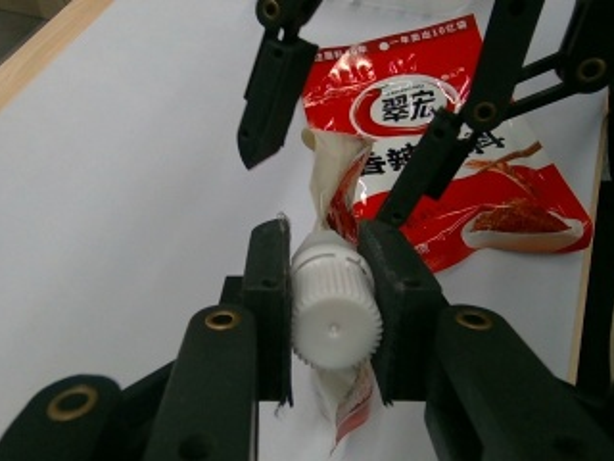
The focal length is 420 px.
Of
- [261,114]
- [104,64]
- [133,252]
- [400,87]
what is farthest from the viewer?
[104,64]

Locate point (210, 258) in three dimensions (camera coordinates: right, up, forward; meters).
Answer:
(-0.068, -0.019, 0.286)

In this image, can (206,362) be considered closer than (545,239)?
Yes

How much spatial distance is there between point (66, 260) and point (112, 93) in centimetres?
17.4

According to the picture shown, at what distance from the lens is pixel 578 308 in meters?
0.255

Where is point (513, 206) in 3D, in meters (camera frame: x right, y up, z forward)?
(0.126, 0.015, 0.263)

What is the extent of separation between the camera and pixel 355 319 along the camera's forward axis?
0.079 m

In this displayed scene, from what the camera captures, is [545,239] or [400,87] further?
[400,87]

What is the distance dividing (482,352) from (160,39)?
44.8 cm

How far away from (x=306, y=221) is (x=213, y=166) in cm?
9.1

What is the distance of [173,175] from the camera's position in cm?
32.4

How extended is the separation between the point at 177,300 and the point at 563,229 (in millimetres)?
245

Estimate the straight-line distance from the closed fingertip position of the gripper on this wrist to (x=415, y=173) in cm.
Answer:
5.1

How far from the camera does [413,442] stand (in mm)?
223

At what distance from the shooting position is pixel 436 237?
0.857 ft

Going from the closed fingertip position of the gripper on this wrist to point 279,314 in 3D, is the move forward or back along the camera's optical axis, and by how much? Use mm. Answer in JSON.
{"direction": "back", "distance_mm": 39}

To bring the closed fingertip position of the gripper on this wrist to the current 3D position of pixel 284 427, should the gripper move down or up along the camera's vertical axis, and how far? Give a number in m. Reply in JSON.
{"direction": "down", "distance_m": 0.102}

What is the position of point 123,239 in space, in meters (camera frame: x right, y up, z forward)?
(-0.135, -0.006, 0.298)

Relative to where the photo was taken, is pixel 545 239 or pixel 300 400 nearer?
pixel 300 400

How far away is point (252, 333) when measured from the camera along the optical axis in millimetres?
68

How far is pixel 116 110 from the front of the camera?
0.367m

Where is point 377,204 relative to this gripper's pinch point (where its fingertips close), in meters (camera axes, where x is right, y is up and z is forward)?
(0.044, 0.025, 0.168)

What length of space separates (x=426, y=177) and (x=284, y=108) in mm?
52

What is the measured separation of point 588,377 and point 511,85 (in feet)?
0.701

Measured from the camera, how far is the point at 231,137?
0.341 m

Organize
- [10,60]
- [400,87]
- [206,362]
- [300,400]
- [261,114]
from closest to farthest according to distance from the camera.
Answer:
[206,362]
[261,114]
[300,400]
[400,87]
[10,60]

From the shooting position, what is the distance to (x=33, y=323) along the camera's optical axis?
0.268 m
